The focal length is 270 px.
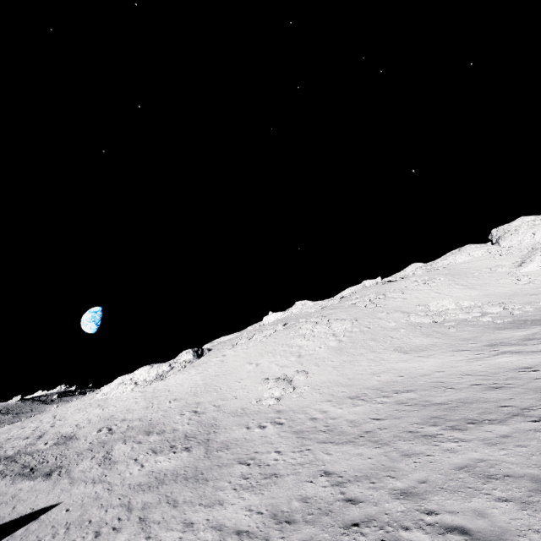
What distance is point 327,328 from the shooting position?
32.2 m

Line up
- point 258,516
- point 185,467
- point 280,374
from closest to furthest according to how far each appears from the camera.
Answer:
point 258,516 → point 185,467 → point 280,374

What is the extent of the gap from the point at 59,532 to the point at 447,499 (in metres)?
14.8

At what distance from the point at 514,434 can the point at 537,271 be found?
39.3m

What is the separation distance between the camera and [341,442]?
500 inches

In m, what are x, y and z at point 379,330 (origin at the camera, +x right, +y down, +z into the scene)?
(11.41, 6.30, 28.20)

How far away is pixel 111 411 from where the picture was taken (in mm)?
28859

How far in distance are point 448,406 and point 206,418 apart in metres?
16.0

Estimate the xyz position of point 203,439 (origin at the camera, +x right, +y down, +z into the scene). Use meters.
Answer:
(-4.27, 10.78, 17.20)

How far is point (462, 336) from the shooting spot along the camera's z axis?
22.9 m

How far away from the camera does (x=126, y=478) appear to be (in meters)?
14.6

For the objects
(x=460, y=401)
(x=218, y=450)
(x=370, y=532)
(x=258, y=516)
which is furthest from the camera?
(x=218, y=450)

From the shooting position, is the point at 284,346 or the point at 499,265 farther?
the point at 499,265

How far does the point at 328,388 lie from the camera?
66.3ft

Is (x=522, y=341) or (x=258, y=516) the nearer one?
(x=258, y=516)

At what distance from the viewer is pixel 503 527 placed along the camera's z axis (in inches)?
252

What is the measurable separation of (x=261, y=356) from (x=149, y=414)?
12390 millimetres

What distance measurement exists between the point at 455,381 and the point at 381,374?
522 centimetres

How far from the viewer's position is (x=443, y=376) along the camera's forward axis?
16859 millimetres

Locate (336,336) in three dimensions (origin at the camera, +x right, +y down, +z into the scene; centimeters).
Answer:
(729, 729, 2972)

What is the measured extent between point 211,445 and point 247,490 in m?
5.96

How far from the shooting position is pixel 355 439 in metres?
12.6

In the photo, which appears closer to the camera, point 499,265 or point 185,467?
point 185,467
